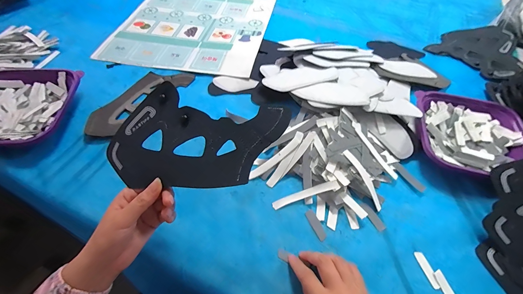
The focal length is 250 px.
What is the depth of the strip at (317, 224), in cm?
37.2
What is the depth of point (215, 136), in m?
0.285
